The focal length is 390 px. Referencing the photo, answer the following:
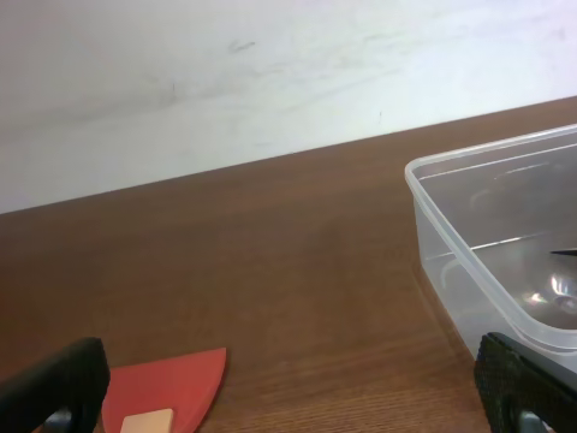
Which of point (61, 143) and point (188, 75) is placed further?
point (61, 143)

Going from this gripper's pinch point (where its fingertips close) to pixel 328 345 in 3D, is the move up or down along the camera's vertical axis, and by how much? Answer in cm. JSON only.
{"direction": "down", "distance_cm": 6.5}

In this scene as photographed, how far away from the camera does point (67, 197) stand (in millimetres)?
634

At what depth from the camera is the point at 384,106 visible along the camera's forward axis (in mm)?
586

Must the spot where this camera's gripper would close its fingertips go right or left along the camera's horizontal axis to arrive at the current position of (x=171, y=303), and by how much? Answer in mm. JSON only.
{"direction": "left", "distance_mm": 113}

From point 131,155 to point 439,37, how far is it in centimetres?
48.4

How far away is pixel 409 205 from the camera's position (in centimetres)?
43.1

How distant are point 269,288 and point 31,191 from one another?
1.586ft

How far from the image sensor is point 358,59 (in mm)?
551

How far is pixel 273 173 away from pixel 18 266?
35.0 cm

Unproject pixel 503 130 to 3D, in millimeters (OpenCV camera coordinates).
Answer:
(299, -120, 537)

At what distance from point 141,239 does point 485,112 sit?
536mm

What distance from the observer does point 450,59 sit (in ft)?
1.83

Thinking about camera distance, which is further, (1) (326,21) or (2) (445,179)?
(1) (326,21)

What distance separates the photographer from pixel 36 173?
611 mm

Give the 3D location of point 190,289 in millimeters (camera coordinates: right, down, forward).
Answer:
(-97, 72, 387)

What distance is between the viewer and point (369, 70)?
560mm

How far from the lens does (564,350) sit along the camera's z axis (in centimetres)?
17.3

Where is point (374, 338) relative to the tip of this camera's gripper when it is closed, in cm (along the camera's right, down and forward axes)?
(6.5, 5.9, 20.0)

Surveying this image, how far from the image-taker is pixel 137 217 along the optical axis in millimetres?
540

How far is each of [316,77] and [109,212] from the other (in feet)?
1.17

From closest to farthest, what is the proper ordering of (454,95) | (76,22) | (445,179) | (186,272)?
(445,179) < (186,272) < (76,22) < (454,95)

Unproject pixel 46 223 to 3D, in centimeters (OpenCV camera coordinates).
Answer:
(-36.2, 1.0, 58.5)

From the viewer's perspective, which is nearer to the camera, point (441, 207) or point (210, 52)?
point (441, 207)

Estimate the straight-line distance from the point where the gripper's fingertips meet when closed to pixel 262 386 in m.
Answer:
0.20

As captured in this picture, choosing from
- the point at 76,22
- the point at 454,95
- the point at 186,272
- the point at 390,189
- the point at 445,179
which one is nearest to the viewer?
the point at 445,179

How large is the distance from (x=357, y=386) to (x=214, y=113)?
1.449ft
